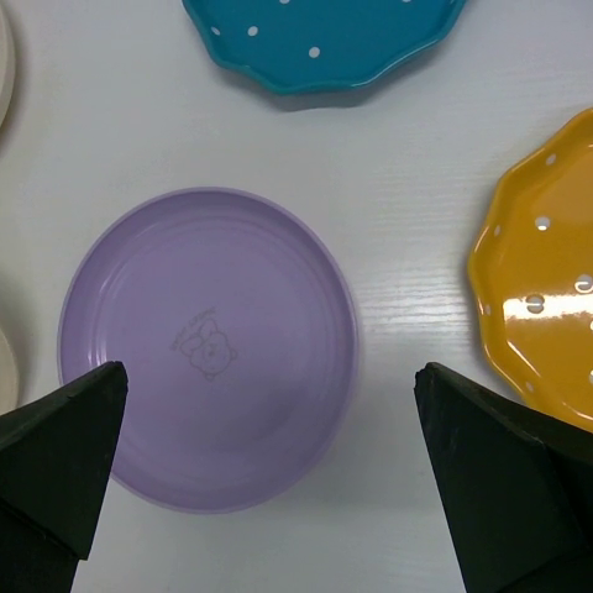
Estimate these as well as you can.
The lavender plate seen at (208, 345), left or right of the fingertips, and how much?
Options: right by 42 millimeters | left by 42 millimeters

left by 42 millimeters

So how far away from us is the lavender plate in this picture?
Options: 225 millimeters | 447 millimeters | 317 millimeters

317 millimeters

